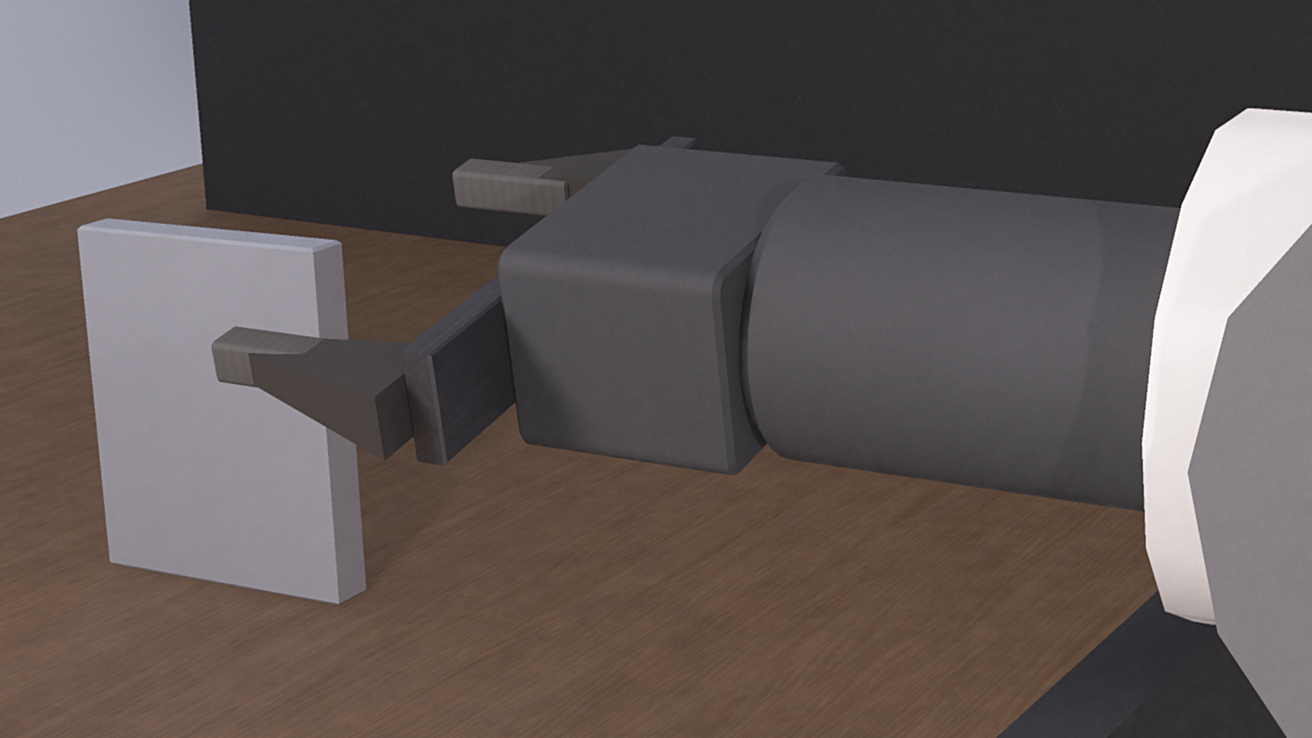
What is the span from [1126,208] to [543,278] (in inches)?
3.80

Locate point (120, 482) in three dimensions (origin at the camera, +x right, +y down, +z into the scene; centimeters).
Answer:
(-67.3, 14.3, 324.5)

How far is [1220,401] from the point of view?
0.359m

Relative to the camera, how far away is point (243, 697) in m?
2.842

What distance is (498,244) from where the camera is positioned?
5.045m

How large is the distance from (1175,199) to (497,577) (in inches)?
59.69

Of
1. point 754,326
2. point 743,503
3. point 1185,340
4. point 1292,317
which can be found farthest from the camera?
point 743,503

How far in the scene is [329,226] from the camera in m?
5.293

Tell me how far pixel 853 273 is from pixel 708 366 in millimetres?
29

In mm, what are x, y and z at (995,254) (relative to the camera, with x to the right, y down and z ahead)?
(53, -18, 406)

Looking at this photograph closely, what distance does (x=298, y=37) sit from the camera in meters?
5.234

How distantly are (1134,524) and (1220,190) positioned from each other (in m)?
2.965

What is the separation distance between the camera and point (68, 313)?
4.636 meters

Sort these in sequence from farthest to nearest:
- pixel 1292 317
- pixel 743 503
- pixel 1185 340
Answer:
pixel 743 503 > pixel 1185 340 > pixel 1292 317

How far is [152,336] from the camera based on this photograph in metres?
3.156

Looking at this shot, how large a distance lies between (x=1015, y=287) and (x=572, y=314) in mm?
76

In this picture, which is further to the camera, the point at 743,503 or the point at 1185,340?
the point at 743,503

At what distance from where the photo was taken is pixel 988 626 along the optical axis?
2965 millimetres

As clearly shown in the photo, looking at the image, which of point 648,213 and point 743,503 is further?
point 743,503

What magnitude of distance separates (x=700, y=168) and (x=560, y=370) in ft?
0.160

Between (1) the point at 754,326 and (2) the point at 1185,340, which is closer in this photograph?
(2) the point at 1185,340

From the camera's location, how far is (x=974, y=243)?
0.409m

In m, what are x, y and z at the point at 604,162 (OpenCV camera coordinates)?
(-0.010, -0.040, 0.506)
